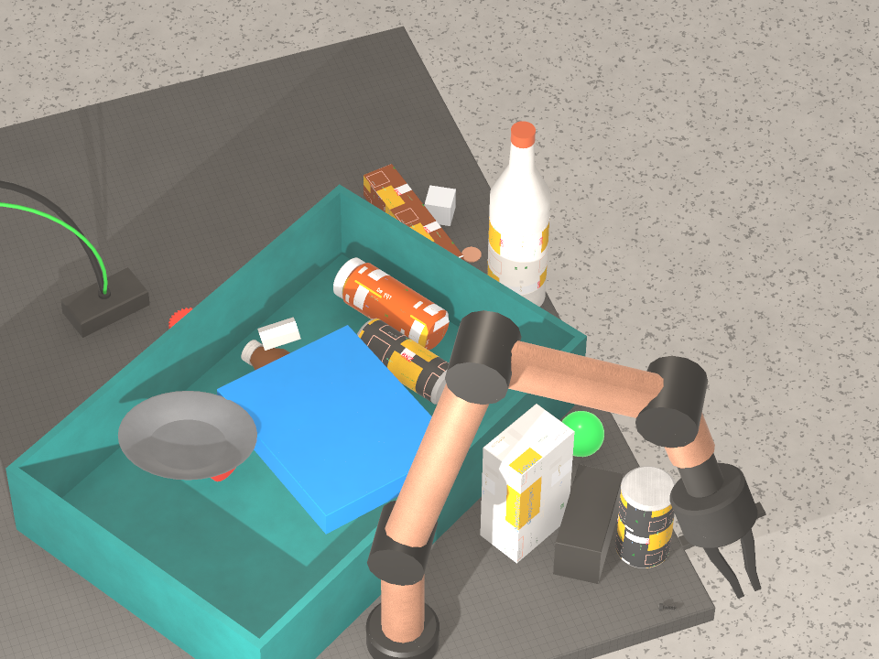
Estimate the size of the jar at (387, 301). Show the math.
Real size ≈ 15.9 cm
Endpoints: (339, 271), (443, 336)
Size in pixels = √((443 - 339)² + (336 - 271)²) = 123 px
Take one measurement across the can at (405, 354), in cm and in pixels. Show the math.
Real size ≈ 4.8 cm
Endpoints: (393, 373), (414, 341)
Size in pixels = √((414 - 393)² + (373 - 341)²) = 38 px
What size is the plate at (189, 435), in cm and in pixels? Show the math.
Real size ≈ 16.4 cm
Endpoints: (118, 435), (256, 435)
Size in pixels = 256 - 118 = 138 px
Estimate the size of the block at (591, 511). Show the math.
Real size ≈ 13.5 cm
Endpoints: (572, 577), (603, 470)
Size in pixels = √((603 - 572)² + (577 - 470)²) = 111 px
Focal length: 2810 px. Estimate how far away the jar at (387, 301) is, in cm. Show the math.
Depth = focal length · real size / size in pixels = 2810 · 15.9 / 123 = 363.2 cm
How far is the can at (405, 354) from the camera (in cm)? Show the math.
Depth = focal length · real size / size in pixels = 2810 · 4.8 / 38 = 354.9 cm
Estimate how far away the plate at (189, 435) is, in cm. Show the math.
Depth = focal length · real size / size in pixels = 2810 · 16.4 / 138 = 333.9 cm
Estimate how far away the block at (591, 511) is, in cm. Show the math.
Depth = focal length · real size / size in pixels = 2810 · 13.5 / 111 = 341.8 cm
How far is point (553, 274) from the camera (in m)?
4.892
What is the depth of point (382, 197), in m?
3.692
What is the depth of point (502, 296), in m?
3.486
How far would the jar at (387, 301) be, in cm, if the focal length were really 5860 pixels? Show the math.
Depth = focal length · real size / size in pixels = 5860 · 15.9 / 123 = 757.5 cm
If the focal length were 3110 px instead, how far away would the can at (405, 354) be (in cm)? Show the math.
Depth = focal length · real size / size in pixels = 3110 · 4.8 / 38 = 392.8 cm
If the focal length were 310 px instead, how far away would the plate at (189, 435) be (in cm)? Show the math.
Depth = focal length · real size / size in pixels = 310 · 16.4 / 138 = 36.8 cm
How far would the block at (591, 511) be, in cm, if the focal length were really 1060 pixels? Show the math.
Depth = focal length · real size / size in pixels = 1060 · 13.5 / 111 = 128.9 cm
